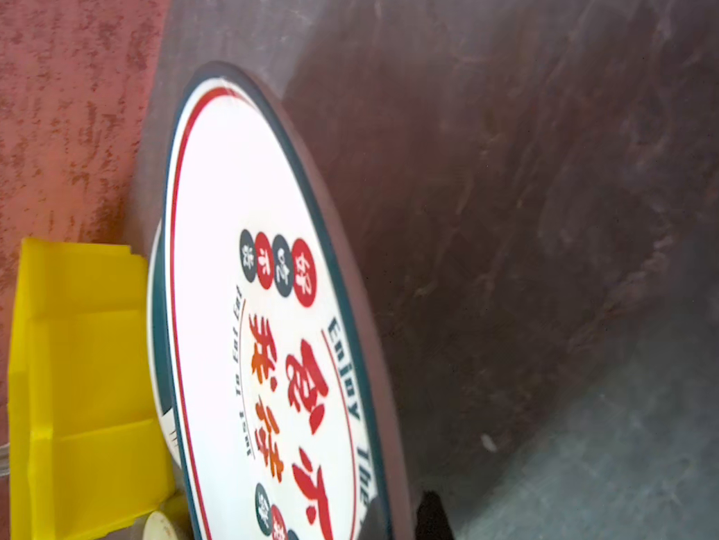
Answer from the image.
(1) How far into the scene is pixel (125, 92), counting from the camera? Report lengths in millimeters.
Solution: 503 millimeters or so.
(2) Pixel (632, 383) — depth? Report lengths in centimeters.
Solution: The depth is 11.5 centimeters.
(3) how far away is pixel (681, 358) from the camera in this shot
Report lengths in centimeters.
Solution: Pixel (681, 358) sits about 10.6 centimeters away.
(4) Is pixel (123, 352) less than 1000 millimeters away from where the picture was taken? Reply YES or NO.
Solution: YES
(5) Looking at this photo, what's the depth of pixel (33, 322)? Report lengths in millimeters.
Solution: Pixel (33, 322) sits about 399 millimeters away.
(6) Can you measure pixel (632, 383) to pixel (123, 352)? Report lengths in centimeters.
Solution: They're about 42.6 centimeters apart.
